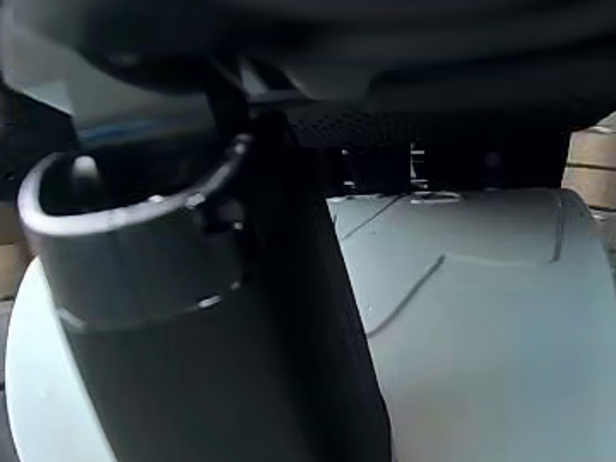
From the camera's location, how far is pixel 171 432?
0.06 m

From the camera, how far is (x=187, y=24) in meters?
0.05

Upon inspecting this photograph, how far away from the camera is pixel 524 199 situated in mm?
108

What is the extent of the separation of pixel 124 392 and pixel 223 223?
24mm

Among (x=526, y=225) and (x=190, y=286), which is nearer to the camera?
(x=190, y=286)

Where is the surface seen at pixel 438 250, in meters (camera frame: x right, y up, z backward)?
(0.026, -0.004, -0.101)

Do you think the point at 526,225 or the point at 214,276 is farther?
the point at 526,225

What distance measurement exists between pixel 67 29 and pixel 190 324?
1.24 inches

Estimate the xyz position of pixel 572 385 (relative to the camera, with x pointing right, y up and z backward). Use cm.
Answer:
(5.1, -3.0, -9.2)

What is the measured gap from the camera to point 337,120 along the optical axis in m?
0.09

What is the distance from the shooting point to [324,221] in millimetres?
74

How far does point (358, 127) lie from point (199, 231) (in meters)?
0.05

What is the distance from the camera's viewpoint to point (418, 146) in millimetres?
107

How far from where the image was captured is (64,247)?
0.06 metres

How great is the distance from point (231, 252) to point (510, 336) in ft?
0.20

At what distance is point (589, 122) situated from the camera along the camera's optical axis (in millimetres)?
94

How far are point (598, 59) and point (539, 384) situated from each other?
0.06 metres

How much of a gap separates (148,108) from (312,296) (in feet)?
0.09

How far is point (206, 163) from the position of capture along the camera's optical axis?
6.1cm

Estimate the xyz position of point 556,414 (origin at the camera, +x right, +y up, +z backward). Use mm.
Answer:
(48, -36, -92)

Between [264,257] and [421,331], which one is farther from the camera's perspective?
[421,331]
